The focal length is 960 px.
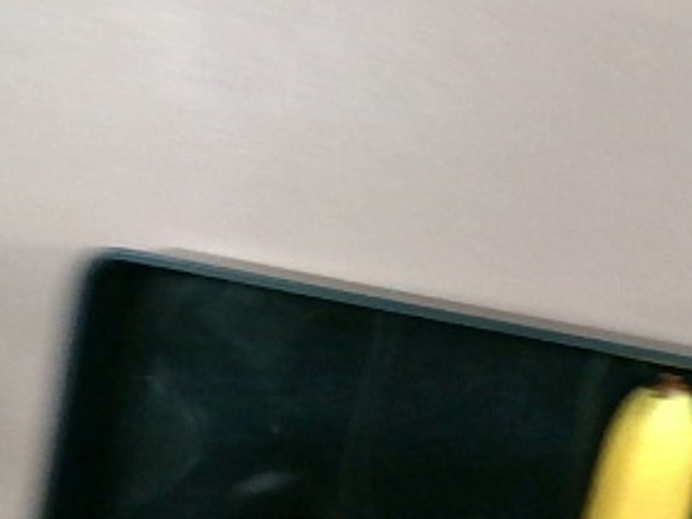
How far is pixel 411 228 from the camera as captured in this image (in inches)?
17.16

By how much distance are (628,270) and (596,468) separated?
3.67 inches

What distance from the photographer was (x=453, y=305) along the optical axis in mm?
440

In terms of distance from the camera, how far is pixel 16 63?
0.422 meters

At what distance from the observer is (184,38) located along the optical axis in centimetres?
42.3

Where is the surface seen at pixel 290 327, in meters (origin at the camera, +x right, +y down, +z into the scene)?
(-0.025, 0.030, 0.437)

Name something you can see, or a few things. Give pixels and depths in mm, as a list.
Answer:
- box [502, 327]: 370 mm
- banana [646, 505]: 400 mm

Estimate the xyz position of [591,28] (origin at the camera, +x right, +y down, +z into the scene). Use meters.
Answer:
(0.111, -0.105, 0.427)

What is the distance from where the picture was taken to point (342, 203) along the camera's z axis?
1.423 feet

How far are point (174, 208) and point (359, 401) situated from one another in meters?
0.121

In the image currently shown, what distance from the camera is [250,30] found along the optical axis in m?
0.423

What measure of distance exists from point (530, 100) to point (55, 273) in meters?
0.228

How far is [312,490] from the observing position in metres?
0.446

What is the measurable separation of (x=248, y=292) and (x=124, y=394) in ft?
0.236

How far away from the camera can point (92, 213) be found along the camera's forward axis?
0.431 metres
